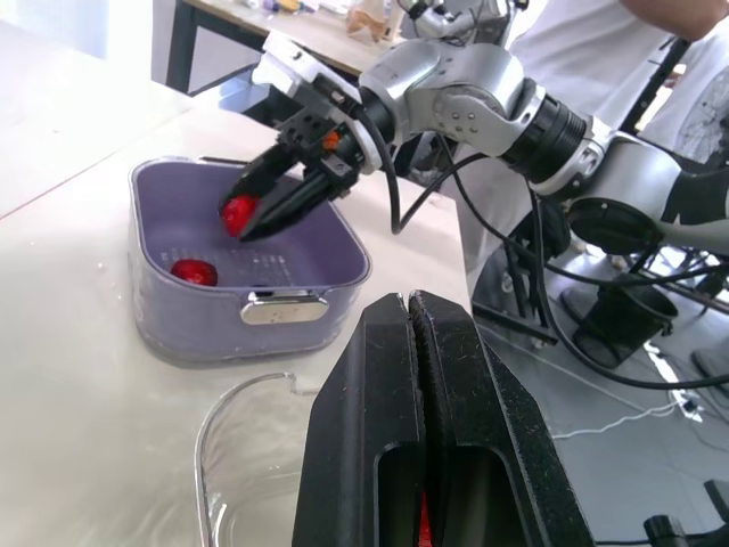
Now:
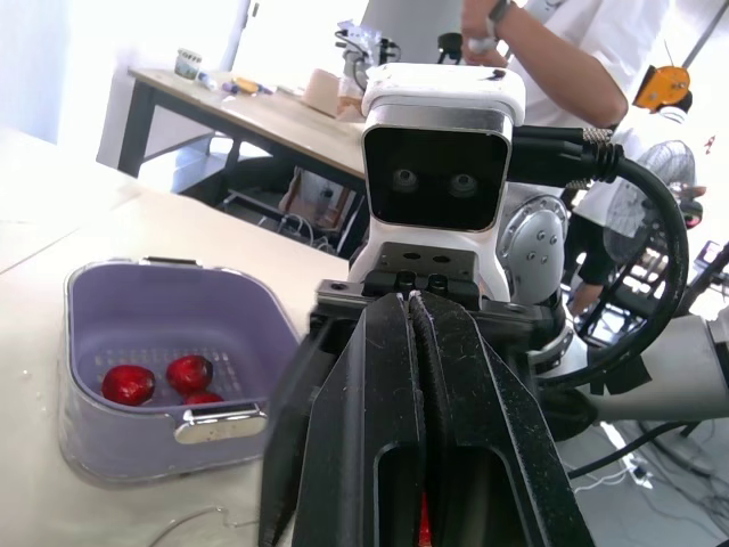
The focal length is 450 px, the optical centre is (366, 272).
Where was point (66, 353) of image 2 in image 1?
[137, 236]
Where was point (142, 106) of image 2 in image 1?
[185, 26]
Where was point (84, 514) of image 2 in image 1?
[163, 386]
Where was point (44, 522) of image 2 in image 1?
[130, 389]
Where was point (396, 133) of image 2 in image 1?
moved
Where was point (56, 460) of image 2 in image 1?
[134, 340]
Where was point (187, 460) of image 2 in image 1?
[252, 345]
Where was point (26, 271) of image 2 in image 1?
[91, 177]
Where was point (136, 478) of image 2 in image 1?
[206, 358]
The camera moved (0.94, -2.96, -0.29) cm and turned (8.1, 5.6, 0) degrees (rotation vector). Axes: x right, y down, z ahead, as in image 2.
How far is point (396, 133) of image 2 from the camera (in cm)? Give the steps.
Same point in image 1: it moved, so can't triangulate
Depth ≈ 12.4 cm
